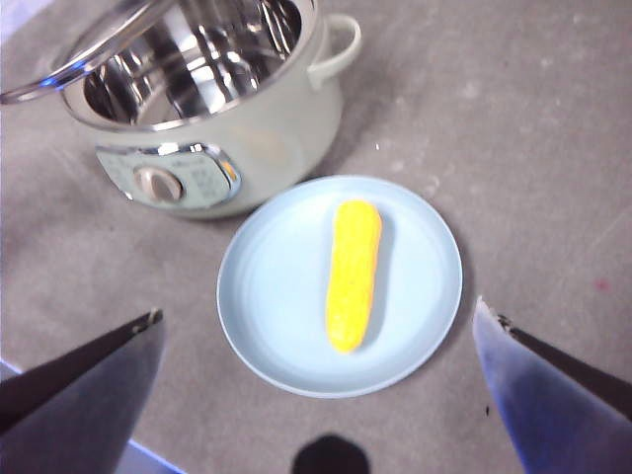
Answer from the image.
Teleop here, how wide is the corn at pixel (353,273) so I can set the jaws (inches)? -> 1.4in.
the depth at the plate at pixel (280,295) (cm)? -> 38.0cm.
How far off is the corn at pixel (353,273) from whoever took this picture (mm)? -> 347mm.
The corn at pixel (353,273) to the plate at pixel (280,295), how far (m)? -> 0.072m.
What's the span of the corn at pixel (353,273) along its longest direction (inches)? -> 5.1in.
